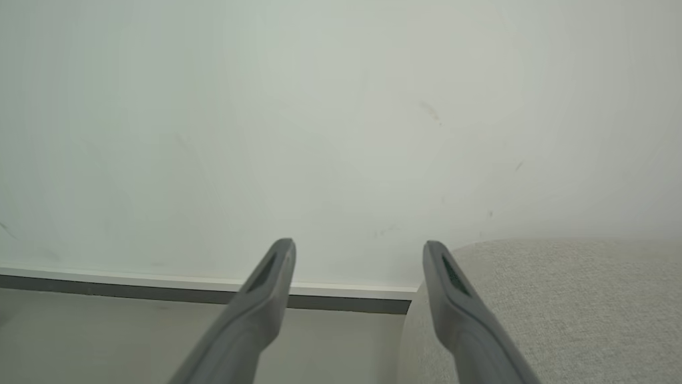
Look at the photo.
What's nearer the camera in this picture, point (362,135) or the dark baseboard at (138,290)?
Point (362,135), I think.
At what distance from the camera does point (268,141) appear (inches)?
22.9 in or so.
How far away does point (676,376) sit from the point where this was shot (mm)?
The depth is 161 mm.
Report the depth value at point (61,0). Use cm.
Its depth is about 53.3 cm.
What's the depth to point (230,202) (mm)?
639 mm or so.
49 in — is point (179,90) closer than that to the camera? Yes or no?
yes
